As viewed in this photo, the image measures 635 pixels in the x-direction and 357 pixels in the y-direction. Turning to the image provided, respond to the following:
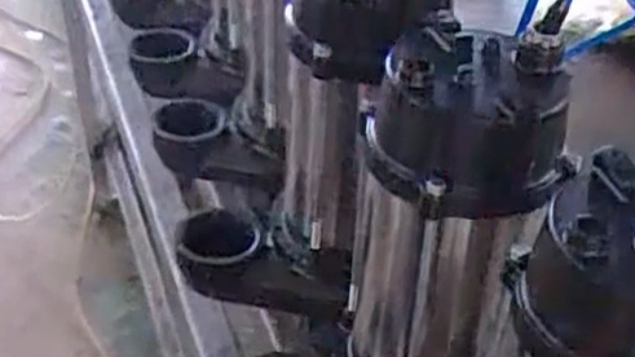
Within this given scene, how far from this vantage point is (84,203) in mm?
2315

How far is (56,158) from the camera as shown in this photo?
2.600 m

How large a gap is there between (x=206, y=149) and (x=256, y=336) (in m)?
0.216

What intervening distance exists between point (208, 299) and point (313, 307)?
9.9 cm

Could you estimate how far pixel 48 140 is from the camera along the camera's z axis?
266.5 centimetres

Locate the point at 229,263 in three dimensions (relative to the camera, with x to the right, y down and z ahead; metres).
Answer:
(-0.075, 0.074, 0.808)

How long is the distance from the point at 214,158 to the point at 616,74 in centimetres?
64.7

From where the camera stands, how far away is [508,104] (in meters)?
0.516

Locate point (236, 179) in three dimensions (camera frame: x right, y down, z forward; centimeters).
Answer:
(-7.9, 0.2, 93.5)

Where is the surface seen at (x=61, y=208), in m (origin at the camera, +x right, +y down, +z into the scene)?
(-0.623, 0.079, 2.350)

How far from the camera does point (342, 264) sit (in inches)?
30.62

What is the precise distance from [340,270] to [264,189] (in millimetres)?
163

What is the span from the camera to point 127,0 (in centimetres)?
127.6

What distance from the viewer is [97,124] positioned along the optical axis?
7.250ft

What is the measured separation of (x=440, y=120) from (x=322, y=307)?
29.8cm

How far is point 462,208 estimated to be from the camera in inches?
21.13

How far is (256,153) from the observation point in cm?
94.4
